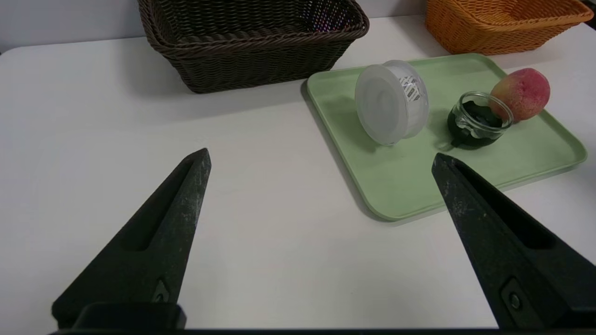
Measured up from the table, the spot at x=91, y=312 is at 24.8 centimeters.
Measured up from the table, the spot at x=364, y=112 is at 2.5 centimeters.
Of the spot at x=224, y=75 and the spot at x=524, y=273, the spot at x=224, y=75 is lower.
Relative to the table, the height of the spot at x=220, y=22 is 3.1 centimeters.
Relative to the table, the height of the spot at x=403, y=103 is 8.8 centimeters.
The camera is 31.5 centimeters above the table.
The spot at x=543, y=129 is 0.0 centimeters above the table.
